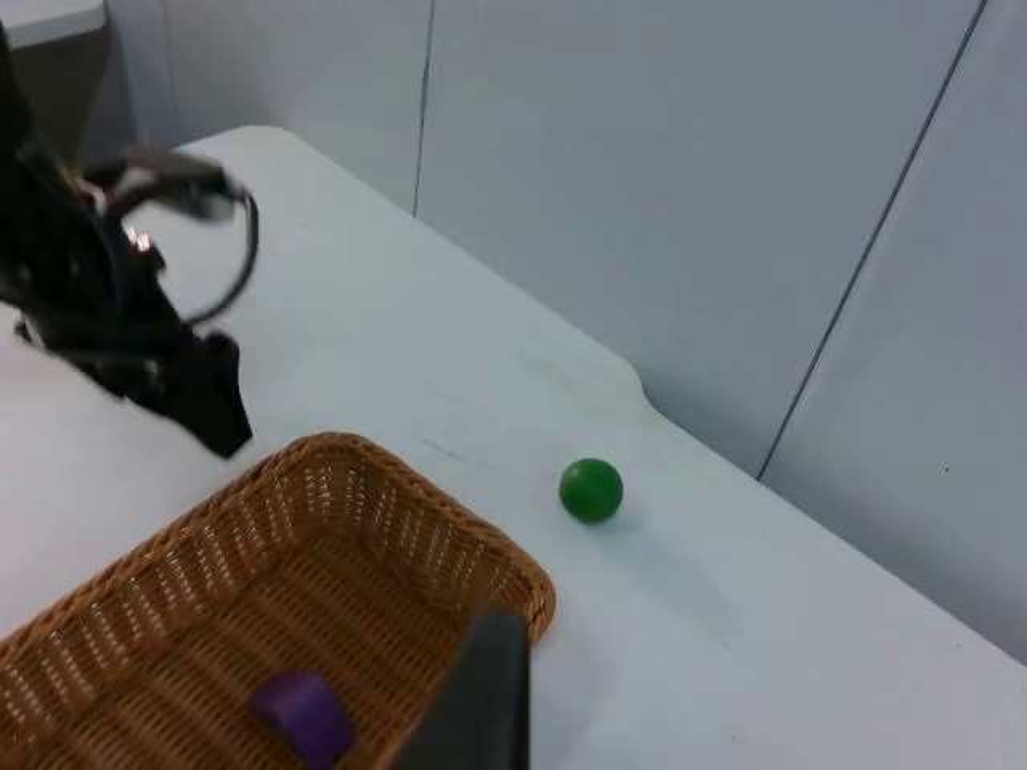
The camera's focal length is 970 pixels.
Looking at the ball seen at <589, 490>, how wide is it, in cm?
4.4

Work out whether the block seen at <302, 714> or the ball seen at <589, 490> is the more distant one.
ball

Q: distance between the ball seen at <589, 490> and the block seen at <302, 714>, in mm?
247

